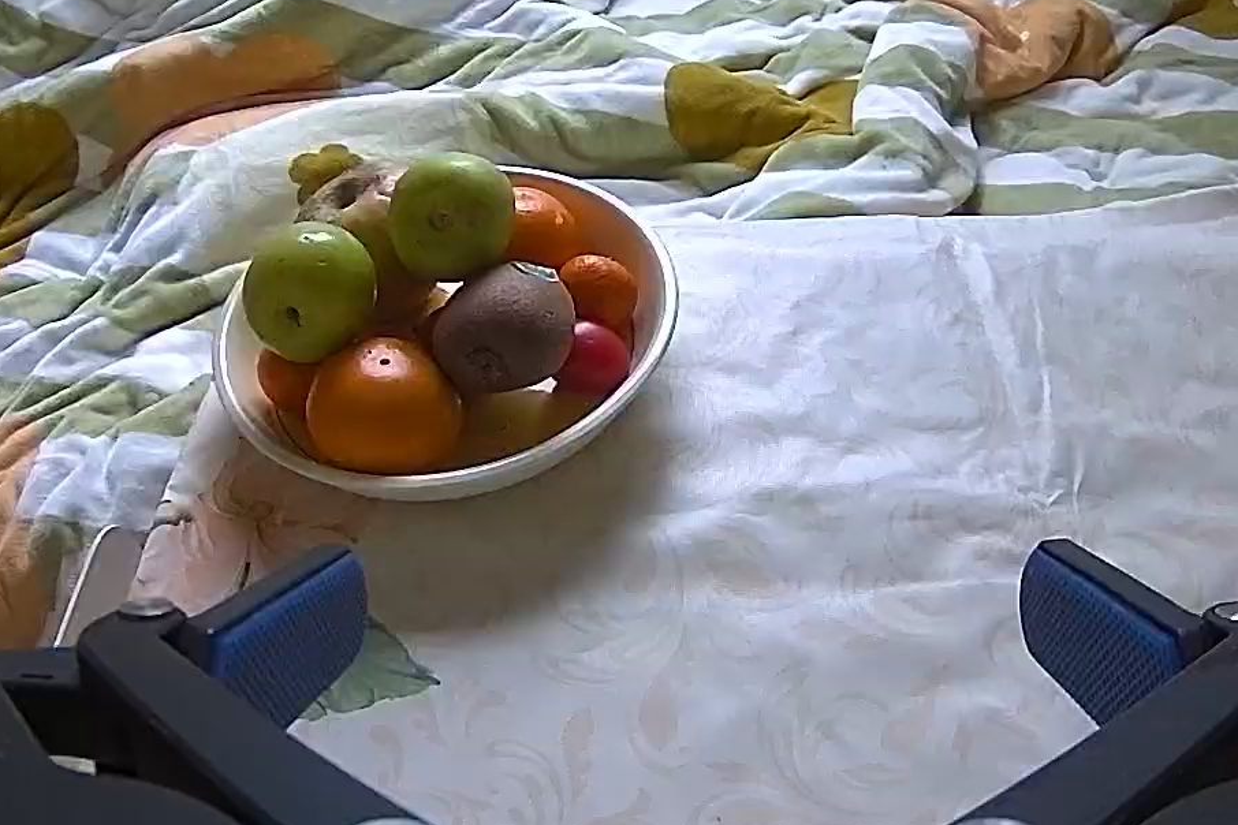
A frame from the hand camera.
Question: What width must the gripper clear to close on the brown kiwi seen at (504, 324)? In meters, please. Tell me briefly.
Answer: My estimate is 0.054 m.

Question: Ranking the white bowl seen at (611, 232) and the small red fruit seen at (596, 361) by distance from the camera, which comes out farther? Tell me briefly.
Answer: The white bowl is further.

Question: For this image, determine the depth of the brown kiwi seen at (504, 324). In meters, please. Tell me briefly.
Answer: I'd say 0.359 m.

